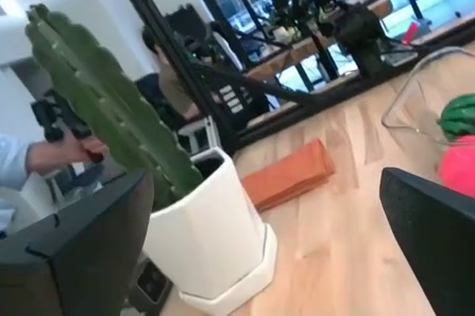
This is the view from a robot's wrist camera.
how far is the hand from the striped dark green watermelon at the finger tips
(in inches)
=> Roughly 13.1 in.
